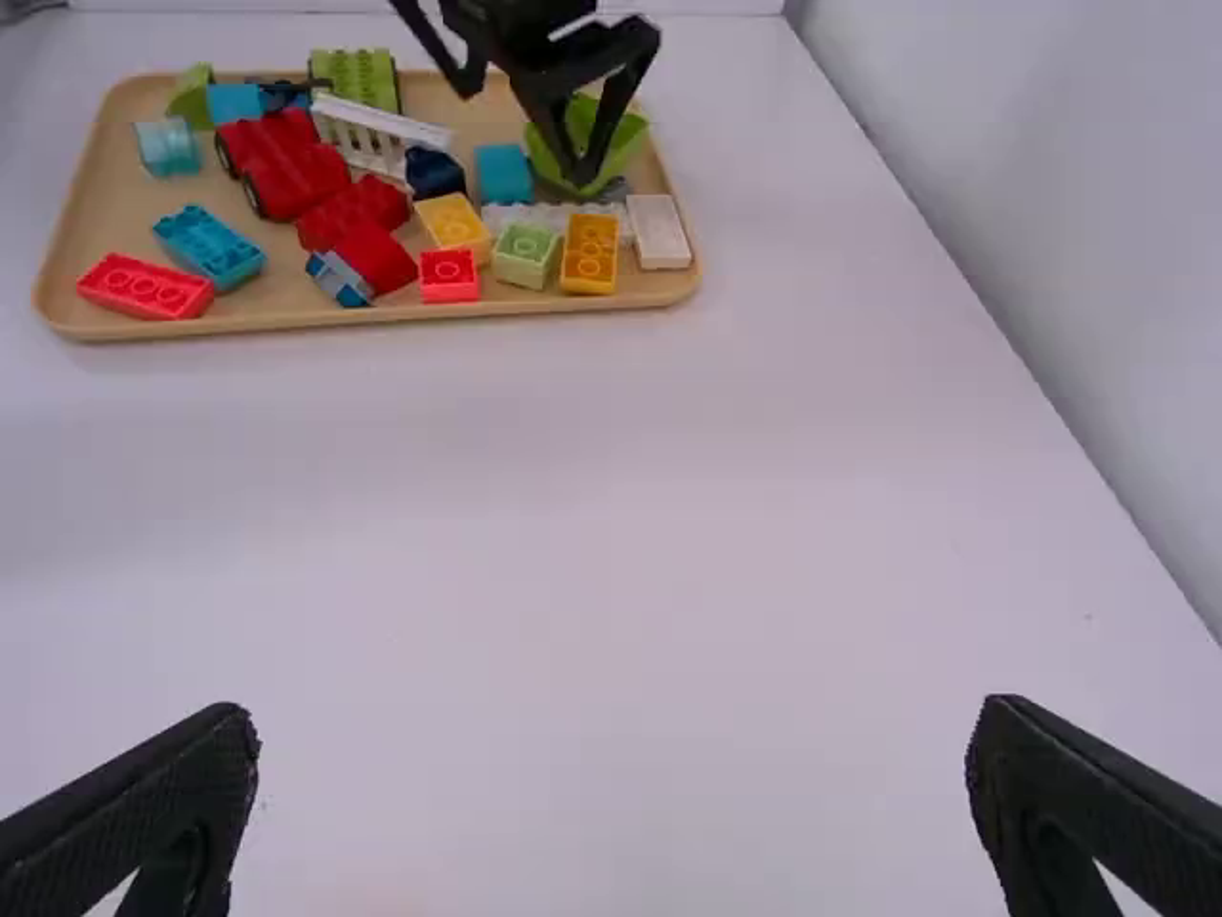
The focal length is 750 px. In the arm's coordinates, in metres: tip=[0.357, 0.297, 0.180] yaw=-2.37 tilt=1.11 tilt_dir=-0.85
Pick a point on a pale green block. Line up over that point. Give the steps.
Pale green block: pixel (527, 249)
Where the gripper would land: below the image
Error right in the image ~ -0.035 m
Error up in the image ~ 0.352 m
Image right, in the arm's axes = (cos(yaw), sin(yaw)) = (cos(-2.37), sin(-2.37)) = (-0.717, -0.697)
Image up, in the arm's axes = (-sin(yaw), cos(yaw)) = (0.697, -0.717)
Move = error right * image right + error up * image up = -0.035 * (-0.717, -0.697) + 0.352 * (0.697, -0.717) = (0.270, -0.228) m
Goal = tip + move = (0.357, 0.297) + (0.270, -0.228) = (0.627, 0.069) m
Distance to move = sqrt(0.270**2 + (-0.228)**2) = 0.353 m
Already lined up (within 0.02 m)? 0.353 >= 0.02, so no
